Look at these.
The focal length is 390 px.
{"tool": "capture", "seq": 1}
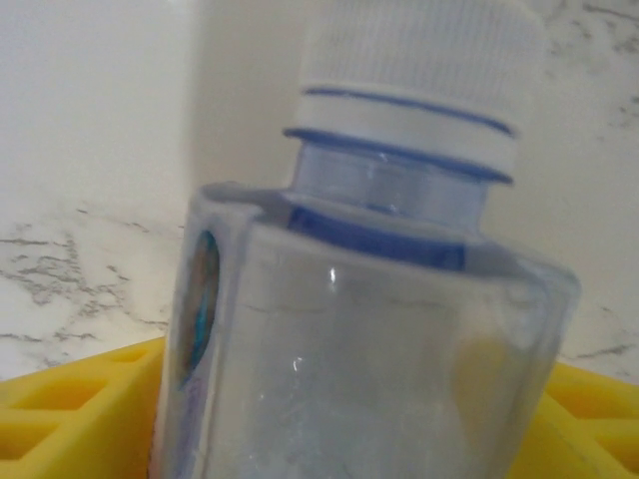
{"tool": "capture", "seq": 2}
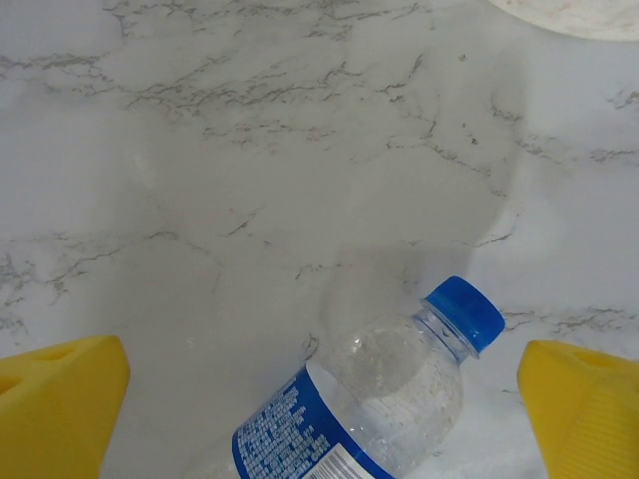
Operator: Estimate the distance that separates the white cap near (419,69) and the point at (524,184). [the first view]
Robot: About 3.4 centimetres
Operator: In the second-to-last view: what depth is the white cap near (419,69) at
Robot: About 7.7 centimetres
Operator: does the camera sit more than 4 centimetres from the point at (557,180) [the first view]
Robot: Yes
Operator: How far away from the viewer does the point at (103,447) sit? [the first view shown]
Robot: About 6.0 centimetres
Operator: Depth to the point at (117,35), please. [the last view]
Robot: About 21.9 centimetres
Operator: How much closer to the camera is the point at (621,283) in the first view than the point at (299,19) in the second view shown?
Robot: 12.2 centimetres
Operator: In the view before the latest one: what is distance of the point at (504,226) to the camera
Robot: About 8.7 centimetres
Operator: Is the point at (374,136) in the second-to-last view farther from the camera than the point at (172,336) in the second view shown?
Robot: No
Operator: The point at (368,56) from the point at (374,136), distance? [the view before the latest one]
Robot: About 1.6 centimetres
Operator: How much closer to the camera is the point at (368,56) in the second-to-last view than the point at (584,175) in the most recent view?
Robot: 10.9 centimetres
